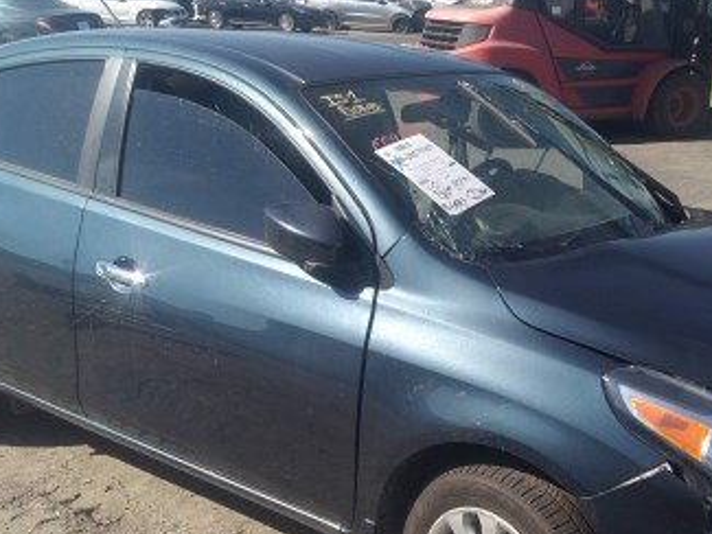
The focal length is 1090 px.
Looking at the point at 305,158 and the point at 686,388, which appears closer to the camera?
the point at 686,388

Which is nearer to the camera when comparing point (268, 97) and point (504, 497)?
point (504, 497)

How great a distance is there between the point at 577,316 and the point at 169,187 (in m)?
1.49

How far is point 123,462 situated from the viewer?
14.4ft

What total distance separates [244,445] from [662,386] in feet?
4.40

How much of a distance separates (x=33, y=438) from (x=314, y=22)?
35915 mm

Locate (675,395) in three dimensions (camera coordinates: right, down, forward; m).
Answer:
(0.75, 0.30, 2.50)

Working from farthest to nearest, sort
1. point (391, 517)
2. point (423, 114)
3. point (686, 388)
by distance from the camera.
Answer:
point (423, 114) > point (391, 517) > point (686, 388)

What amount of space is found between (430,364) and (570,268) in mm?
532

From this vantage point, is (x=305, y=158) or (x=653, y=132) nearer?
(x=305, y=158)

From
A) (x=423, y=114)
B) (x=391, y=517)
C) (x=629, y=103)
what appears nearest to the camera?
(x=391, y=517)

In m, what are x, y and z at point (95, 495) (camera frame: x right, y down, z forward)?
(-0.96, 0.85, 4.12)

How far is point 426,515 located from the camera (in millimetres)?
2871

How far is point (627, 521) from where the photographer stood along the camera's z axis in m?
2.44

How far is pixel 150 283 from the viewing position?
348cm

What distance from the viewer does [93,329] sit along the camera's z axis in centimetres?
368

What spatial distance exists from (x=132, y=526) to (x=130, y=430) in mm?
398

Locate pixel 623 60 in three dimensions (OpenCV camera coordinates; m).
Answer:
(3.15, -2.44, 12.78)

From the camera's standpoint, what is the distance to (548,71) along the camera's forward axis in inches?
480

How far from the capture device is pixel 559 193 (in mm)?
3590

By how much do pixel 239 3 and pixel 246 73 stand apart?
35.7 metres

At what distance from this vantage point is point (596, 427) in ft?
8.19

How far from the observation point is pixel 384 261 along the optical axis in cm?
301
